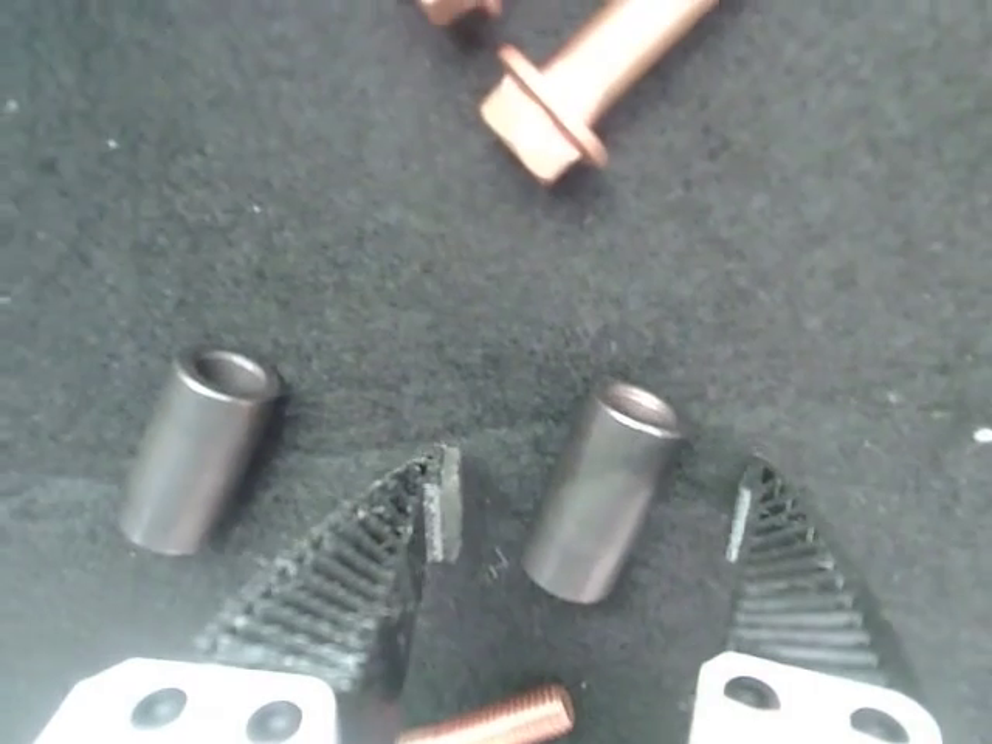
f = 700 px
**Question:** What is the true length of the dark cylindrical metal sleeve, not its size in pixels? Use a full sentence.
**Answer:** The estimate for the length of the dark cylindrical metal sleeve is 1.6 inches.

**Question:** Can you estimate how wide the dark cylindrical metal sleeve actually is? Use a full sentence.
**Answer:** The estimated width of the dark cylindrical metal sleeve is 0.7 inches.

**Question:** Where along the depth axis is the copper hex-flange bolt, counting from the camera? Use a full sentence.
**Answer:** The distance from the camera to the copper hex-flange bolt comes out to 4.0 inches.

